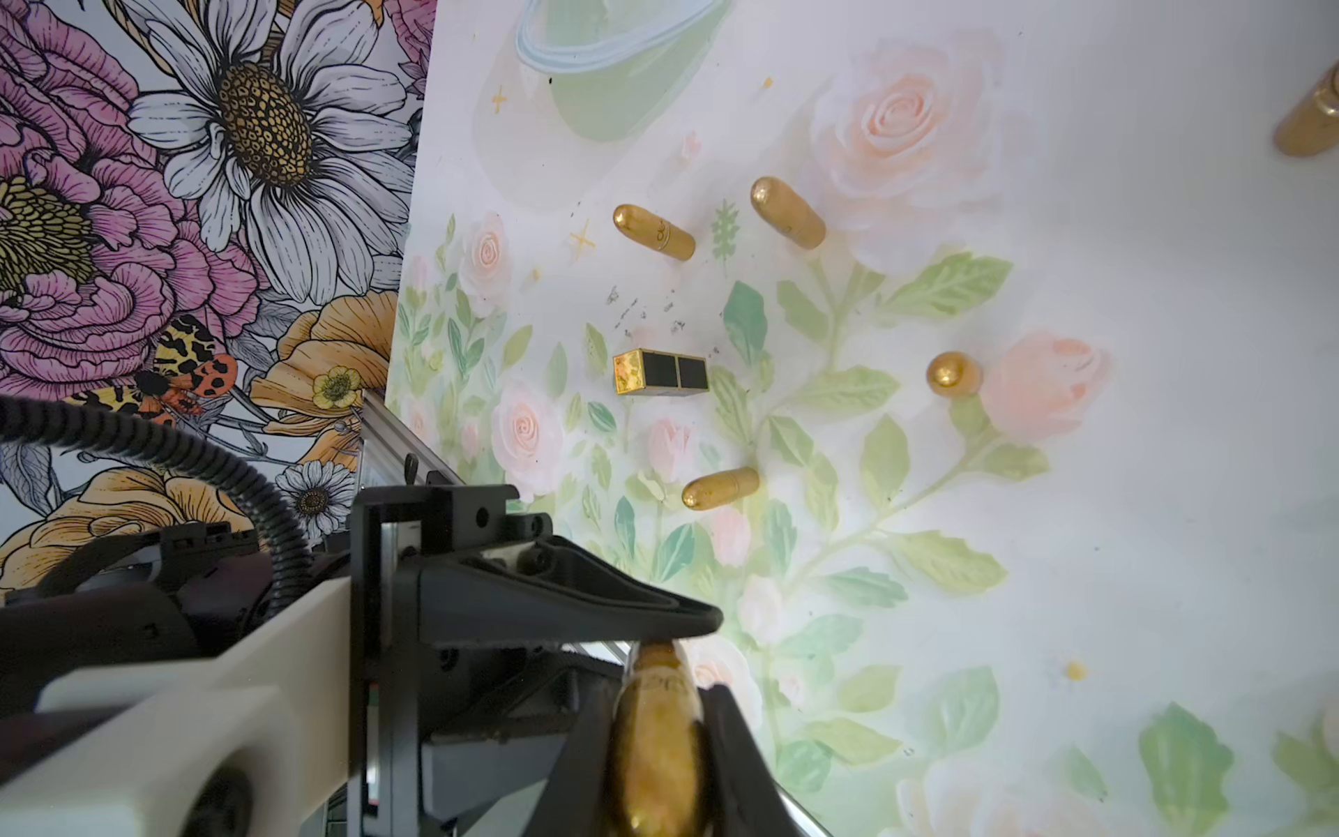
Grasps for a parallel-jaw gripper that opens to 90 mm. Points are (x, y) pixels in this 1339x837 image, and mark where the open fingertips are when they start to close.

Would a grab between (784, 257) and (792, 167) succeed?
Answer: Yes

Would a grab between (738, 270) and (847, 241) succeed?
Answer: No

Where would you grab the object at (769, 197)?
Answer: [[763, 248], [814, 176]]

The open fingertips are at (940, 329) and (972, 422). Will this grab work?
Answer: Yes

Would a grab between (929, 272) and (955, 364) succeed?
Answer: No

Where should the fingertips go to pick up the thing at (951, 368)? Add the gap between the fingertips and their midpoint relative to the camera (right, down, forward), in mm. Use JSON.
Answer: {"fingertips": [[928, 416], [985, 335]], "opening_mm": 39, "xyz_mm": [136, -26, 212]}

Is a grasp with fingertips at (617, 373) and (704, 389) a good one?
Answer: Yes

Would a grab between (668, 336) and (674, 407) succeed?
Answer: Yes

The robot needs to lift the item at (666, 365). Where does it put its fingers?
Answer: [[649, 319], [668, 431]]

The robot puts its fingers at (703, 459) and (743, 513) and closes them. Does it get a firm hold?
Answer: Yes

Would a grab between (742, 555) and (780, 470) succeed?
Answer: No

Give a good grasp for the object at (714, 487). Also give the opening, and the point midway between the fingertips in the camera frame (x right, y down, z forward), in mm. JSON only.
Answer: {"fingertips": [[711, 455], [729, 522]], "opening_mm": 40, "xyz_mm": [39, 29, 289]}

